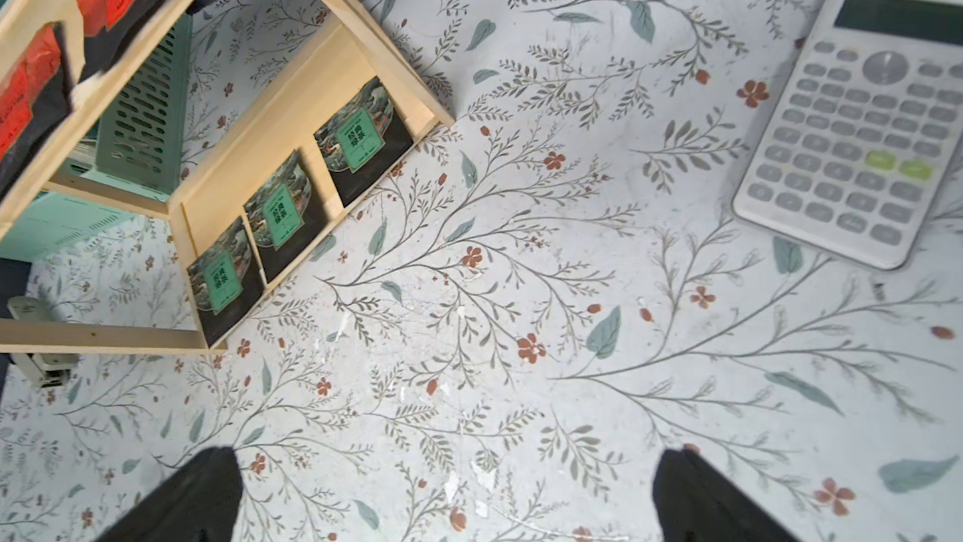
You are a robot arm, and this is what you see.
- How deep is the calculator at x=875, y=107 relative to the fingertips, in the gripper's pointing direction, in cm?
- 18.3 cm
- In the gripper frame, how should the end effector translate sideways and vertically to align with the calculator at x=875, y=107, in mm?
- 231 mm right, 29 mm up
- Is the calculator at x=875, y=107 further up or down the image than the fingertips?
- up
